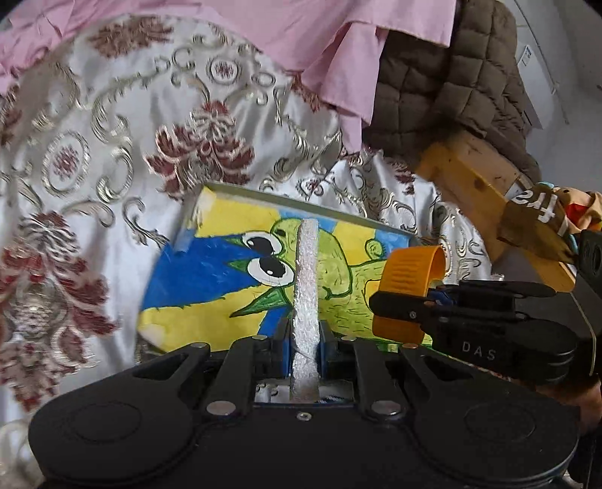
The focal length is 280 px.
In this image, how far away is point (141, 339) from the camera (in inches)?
7.12

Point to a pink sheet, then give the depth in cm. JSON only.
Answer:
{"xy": [301, 38], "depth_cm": 64.4}

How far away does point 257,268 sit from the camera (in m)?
0.319

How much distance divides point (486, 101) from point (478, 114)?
48mm

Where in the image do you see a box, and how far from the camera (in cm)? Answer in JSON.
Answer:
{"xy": [210, 241], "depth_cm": 32.0}

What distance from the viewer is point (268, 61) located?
0.459 m

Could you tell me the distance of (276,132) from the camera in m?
0.423

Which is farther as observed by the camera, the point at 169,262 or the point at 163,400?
the point at 169,262

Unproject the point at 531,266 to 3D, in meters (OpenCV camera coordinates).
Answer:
(0.443, 0.014, 0.416)

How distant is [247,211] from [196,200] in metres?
0.071

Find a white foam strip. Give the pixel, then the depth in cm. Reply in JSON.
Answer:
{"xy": [306, 286], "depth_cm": 14.1}

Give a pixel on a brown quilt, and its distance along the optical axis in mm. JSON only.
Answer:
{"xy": [451, 75], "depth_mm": 486}

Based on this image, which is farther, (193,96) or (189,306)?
(193,96)

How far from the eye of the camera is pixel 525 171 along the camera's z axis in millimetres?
594

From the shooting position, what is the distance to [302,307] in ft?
0.433

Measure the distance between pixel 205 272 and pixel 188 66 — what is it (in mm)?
341

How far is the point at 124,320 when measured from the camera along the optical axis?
0.686ft

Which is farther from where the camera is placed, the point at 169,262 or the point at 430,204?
the point at 430,204

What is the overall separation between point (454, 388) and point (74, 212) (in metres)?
0.350

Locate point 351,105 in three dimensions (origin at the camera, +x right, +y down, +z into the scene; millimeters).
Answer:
(108, -347, 564)

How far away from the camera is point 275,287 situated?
0.309 metres
